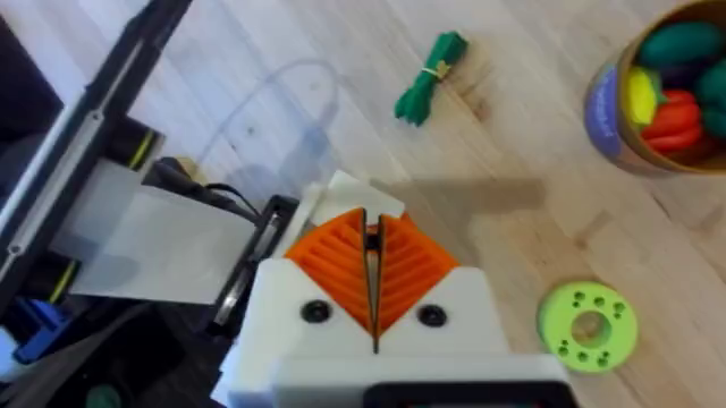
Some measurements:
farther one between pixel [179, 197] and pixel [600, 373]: Pixel [600, 373]
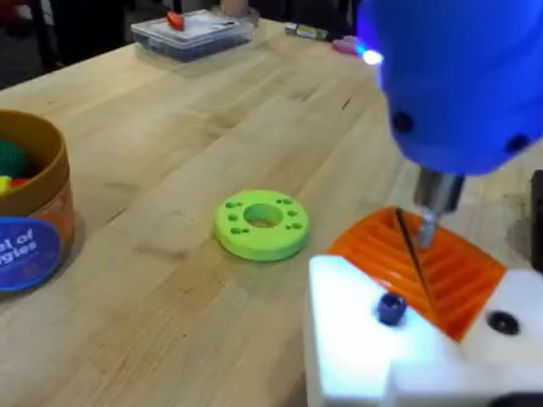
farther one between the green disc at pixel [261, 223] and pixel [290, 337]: The green disc at pixel [261, 223]
